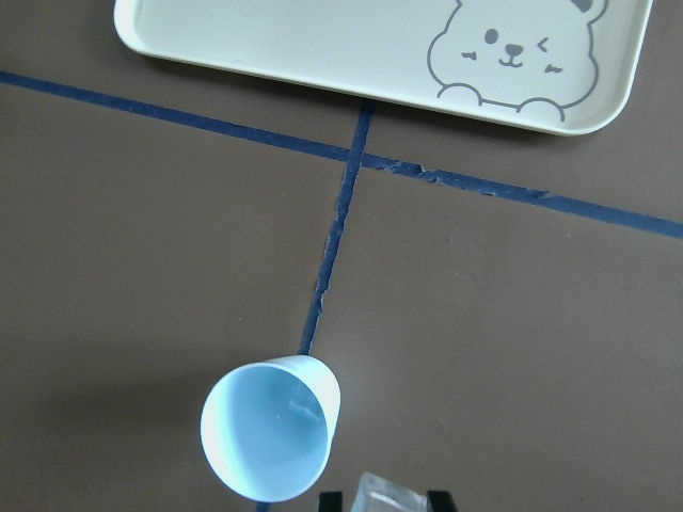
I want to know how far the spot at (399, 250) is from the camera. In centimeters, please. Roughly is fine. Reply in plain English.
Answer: Around 35 centimeters.
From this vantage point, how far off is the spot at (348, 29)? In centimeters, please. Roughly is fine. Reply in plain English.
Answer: I'd estimate 36 centimeters.
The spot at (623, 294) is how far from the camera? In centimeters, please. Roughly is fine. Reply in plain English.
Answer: Close to 32 centimeters.
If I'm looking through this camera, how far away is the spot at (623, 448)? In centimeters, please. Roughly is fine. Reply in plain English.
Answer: That's 32 centimeters.
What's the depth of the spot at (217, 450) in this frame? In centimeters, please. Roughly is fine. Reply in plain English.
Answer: It's about 29 centimeters away.
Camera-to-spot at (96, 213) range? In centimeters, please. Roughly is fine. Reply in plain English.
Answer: Around 40 centimeters.
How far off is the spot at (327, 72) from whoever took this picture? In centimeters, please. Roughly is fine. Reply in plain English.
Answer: Depth: 36 centimeters.
